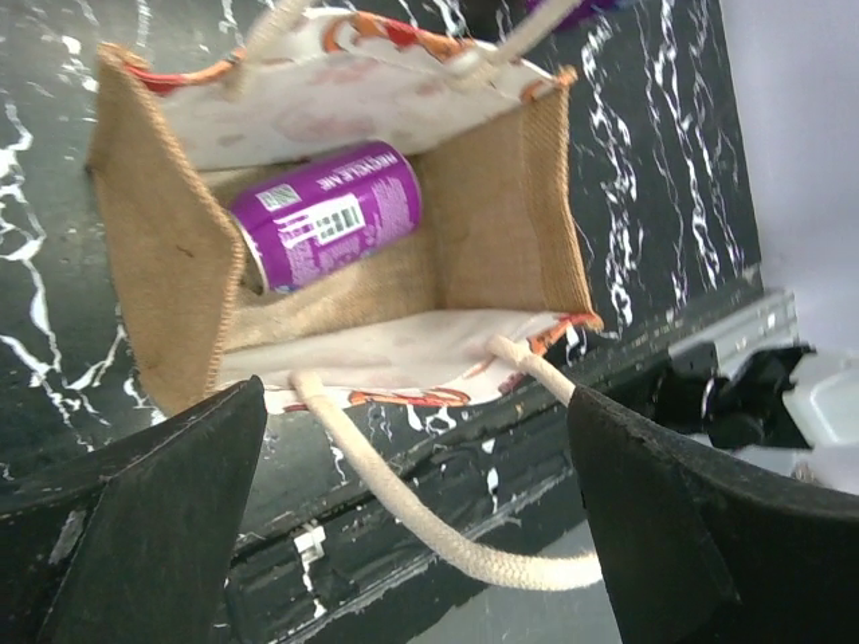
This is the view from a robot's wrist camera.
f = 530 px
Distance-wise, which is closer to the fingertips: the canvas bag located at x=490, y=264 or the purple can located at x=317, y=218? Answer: the purple can
